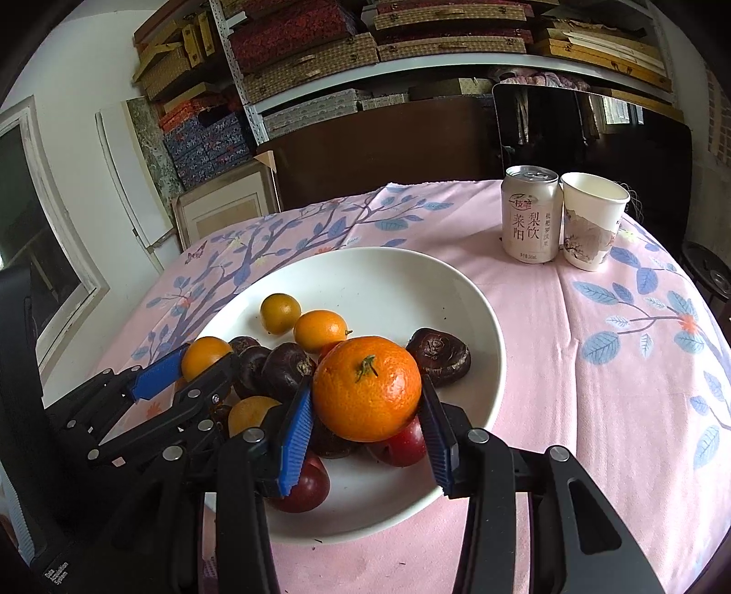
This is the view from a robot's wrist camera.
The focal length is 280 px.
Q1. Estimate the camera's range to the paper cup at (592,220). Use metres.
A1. about 0.179 metres

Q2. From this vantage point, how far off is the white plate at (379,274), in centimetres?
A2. about 26.3 centimetres

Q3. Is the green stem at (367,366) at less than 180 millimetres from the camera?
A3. yes

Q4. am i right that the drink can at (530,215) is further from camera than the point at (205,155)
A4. no

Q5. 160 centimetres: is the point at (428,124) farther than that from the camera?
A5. no

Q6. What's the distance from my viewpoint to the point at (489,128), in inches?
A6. about 29.3 inches

